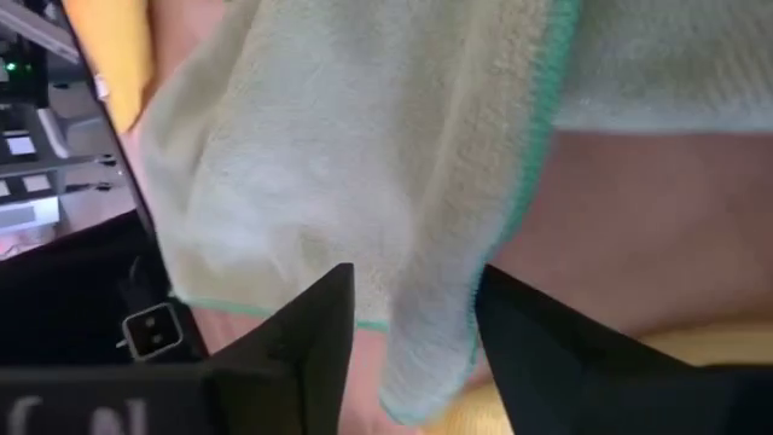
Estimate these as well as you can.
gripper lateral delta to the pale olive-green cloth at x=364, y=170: 1.9 centimeters left
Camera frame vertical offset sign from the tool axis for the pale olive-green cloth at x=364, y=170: up
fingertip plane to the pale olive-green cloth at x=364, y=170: 5.3 centimeters
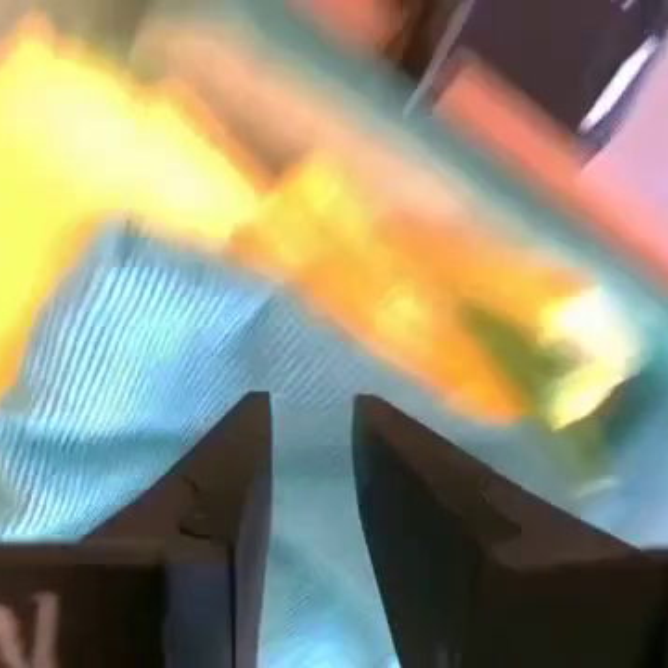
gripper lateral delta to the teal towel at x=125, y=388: 4.0 centimeters left
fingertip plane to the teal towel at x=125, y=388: 3.1 centimeters
